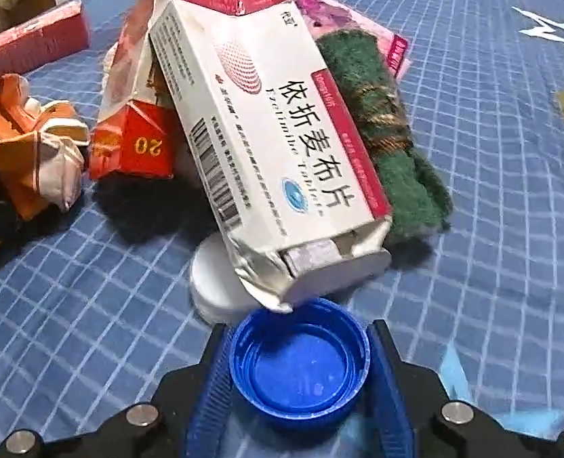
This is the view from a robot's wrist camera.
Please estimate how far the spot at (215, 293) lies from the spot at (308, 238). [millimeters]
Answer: 36 mm
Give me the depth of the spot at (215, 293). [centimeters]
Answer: 13.5 cm
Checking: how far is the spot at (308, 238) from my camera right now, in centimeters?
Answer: 12.6 cm
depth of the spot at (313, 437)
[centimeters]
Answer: 11.2 cm
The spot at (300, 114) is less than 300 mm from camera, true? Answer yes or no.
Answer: Yes
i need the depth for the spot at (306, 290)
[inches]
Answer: 4.9 in
